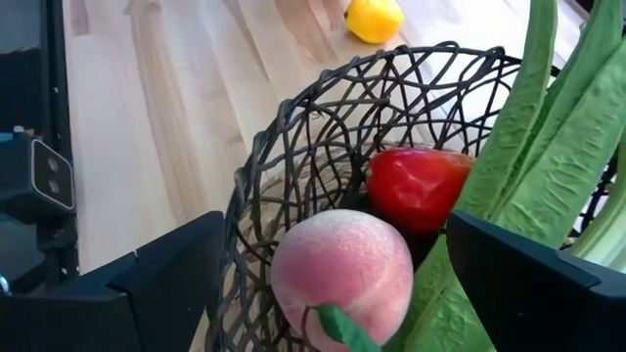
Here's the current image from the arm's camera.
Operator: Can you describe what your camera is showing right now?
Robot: My dark gripper fingers are over a black woven basket holding a pink peach-like fruit, a shiny red item and long green leaves or pods, with a yellow item on the wooden surface behind it.
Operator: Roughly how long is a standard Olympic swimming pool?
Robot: An Olympic swimming pool is 50 metres long.
Operator: Along the approach direction, how far must the gripper still advance to reach the glossy red pepper @ <419, 186>? Round it. Answer in a sentence.
Robot: Measured along the approach axis, the fingertips are short of the glossy red pepper @ <419, 186> by 10 cm.
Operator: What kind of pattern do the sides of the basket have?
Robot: An open, criss-cross woven lattice
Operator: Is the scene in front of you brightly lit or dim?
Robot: Brightly lit
Operator: What direction, left or right, puts the gripper in line with the glossy red pepper @ <419, 186>? Answer in a sentence.
Robot: The lateral correction needed for the glossy red pepper @ <419, 186> is to the right.
